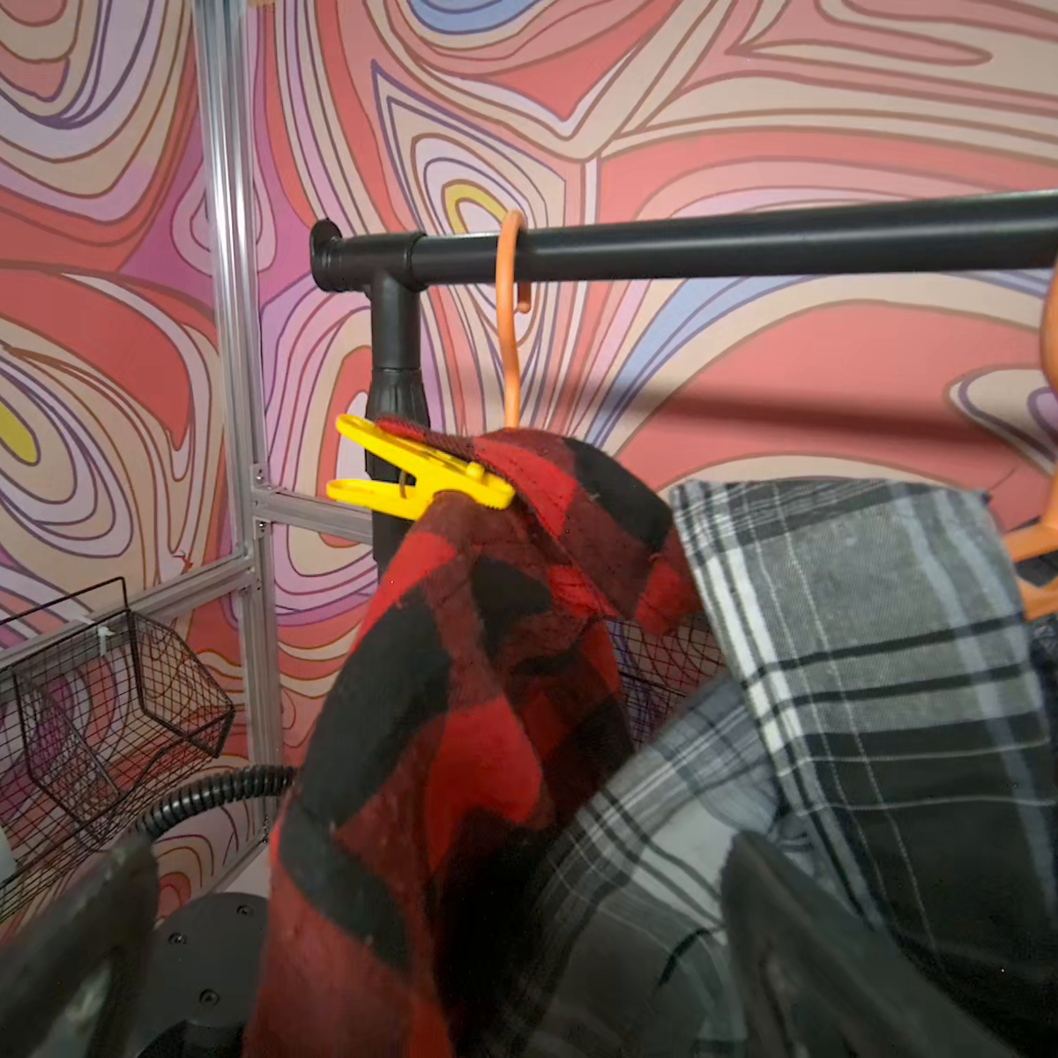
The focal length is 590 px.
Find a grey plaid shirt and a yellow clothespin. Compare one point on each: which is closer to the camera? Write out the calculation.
Grey plaid shirt: pixel (900, 714), depth ≈ 13.8 cm
Yellow clothespin: pixel (442, 472), depth ≈ 18.0 cm
Compare the depths: 13.8 < 18.0
Answer: grey plaid shirt
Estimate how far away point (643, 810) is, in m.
0.15
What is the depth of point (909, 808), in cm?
14.0
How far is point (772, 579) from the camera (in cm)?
14.6
